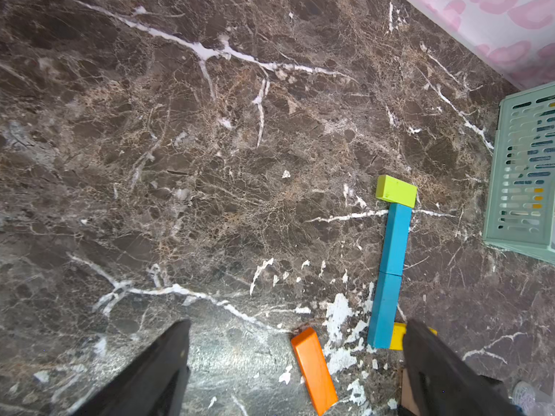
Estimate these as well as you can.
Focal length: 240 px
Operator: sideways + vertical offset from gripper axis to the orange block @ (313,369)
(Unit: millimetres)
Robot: right 18mm, down 206mm
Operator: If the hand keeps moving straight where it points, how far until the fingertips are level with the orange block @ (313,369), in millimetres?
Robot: 107mm
